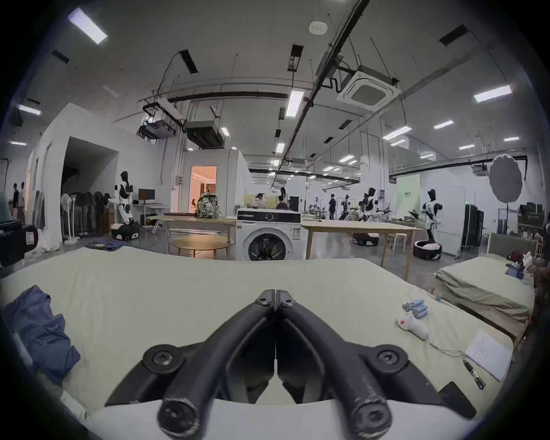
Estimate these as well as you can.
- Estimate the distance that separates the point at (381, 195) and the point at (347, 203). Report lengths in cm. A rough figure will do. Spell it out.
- One hundred fifty-two centimetres.
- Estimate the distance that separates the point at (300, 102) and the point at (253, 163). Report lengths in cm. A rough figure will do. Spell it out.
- Five hundred seventy-three centimetres.
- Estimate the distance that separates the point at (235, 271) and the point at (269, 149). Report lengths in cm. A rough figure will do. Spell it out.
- Eight hundred eighty-four centimetres.
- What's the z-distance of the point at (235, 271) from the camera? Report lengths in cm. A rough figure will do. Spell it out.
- Seventy-nine centimetres.
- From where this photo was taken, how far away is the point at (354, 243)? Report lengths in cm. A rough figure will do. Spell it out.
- Four hundred twenty-nine centimetres.
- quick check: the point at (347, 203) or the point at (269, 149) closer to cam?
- The point at (347, 203).
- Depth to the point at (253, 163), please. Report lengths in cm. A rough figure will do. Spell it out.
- Eight hundred sixty-seven centimetres.
